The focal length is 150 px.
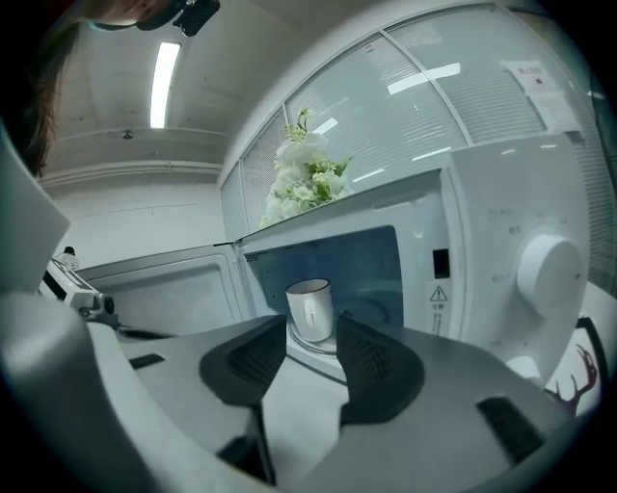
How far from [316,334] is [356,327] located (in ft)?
0.547

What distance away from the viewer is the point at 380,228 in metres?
0.114

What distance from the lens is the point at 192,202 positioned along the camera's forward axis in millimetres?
2276

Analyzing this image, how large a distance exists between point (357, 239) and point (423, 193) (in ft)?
1.001

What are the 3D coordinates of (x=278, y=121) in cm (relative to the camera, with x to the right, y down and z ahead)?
(-31.3, -124.8, 120.0)

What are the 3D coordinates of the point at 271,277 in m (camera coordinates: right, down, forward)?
(-0.090, 0.079, 0.338)

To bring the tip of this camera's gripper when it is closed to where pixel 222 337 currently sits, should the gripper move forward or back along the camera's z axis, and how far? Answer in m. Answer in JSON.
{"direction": "back", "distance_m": 0.049}

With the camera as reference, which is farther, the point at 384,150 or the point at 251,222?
the point at 251,222

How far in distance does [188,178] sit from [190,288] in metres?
3.278

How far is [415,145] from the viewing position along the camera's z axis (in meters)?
0.548

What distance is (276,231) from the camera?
20.4cm

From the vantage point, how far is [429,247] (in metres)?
0.090

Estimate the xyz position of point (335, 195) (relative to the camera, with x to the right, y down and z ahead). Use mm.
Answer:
(33, -60, 173)

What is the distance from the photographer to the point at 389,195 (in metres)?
0.103

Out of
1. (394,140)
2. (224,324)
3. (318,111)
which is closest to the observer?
(224,324)

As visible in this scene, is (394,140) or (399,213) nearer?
(399,213)

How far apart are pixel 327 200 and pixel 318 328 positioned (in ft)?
0.628

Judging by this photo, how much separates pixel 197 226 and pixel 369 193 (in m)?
3.044

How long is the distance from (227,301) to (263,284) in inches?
3.42

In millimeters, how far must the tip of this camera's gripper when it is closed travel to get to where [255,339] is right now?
45

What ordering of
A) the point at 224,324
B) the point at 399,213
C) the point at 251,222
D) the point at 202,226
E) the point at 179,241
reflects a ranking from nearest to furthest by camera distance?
the point at 399,213, the point at 224,324, the point at 251,222, the point at 179,241, the point at 202,226

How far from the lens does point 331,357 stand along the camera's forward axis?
7.18 inches

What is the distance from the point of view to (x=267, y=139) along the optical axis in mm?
1346

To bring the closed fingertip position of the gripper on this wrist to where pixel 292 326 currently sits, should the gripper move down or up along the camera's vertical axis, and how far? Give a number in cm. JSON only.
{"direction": "down", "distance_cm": 12.4}

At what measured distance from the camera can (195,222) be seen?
227.6cm

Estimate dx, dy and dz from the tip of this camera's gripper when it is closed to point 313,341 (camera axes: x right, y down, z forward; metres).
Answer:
(0.015, 0.111, 0.113)

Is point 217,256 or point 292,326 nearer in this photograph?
point 217,256
